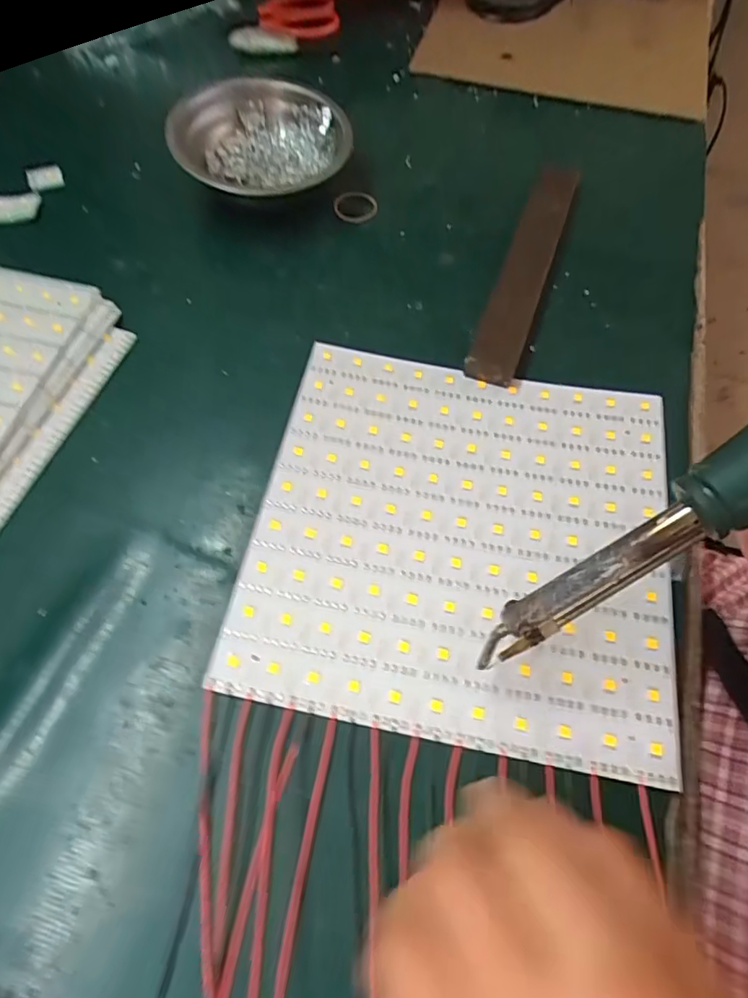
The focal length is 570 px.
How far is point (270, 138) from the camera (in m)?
0.39
